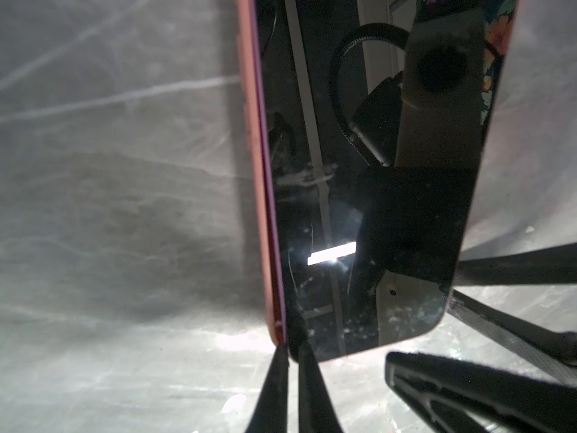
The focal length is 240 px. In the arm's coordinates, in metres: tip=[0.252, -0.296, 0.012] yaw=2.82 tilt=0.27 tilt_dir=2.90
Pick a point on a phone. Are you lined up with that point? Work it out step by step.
Phone: at (327, 175)
Going straight down, the gripper lands at: (291, 348)
Offset right in the picture ≈ 0.013 m
Offset up in the picture ≈ 0.065 m
Picture right, in the arm's axes = (cos(yaw), sin(yaw)) = (cos(2.82), sin(2.82)) = (-0.949, 0.316)
Picture up, in the arm's axes = (-sin(yaw), cos(yaw)) = (-0.316, -0.949)
Move = offset right · picture right + offset up · picture up = 0.013 · (-0.949, 0.316) + 0.065 · (-0.316, -0.949) = (-0.033, -0.058) m
Target = tip + move = (0.252, -0.296) + (-0.033, -0.058) = (0.219, -0.354) m
Distance to move = √((-0.033)² + (-0.058)²) = 0.067 m
Lined up (within 0.02 m)? 0.067 ≥ 0.02, so no
